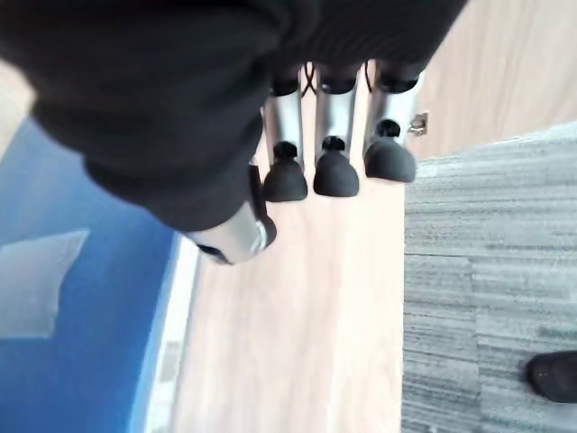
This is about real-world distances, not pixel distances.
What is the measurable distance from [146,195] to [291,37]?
0.049 m

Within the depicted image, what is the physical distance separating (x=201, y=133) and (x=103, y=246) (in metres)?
0.170

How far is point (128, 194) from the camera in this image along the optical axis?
64 mm

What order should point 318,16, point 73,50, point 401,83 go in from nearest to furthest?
1. point 73,50
2. point 318,16
3. point 401,83

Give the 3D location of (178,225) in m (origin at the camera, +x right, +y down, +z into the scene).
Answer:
(-0.027, -0.001, 0.081)

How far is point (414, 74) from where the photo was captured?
0.344ft

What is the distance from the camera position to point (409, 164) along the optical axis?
0.398 feet

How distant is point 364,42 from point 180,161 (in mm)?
55

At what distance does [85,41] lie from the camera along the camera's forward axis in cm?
4.1

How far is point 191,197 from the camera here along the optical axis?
68 millimetres

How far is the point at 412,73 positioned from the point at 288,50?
5.9cm

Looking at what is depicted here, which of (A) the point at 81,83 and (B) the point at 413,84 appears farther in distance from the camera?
(B) the point at 413,84

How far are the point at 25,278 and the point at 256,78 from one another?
0.732 feet

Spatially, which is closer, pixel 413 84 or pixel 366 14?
pixel 366 14

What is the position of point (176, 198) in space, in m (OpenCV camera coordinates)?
(-0.023, -0.008, 0.066)

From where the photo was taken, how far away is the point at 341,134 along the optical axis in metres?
0.134

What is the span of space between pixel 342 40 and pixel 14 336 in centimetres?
24.2

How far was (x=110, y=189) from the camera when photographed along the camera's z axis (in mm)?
64

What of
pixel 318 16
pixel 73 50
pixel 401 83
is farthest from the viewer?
pixel 401 83

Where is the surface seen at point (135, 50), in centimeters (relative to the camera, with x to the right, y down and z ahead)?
(-2.1, -2.7, 4.3)

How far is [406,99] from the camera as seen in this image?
115 mm

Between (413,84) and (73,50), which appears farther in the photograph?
(413,84)

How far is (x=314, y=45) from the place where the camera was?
71 mm
